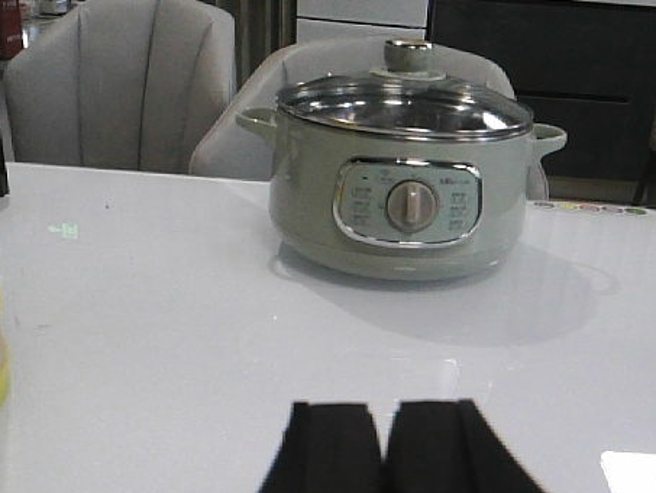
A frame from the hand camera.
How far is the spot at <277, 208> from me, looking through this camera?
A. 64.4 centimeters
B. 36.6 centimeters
A
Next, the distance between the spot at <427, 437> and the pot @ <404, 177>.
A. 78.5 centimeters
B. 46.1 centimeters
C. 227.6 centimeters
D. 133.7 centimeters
B
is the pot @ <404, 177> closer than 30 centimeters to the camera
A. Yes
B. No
B
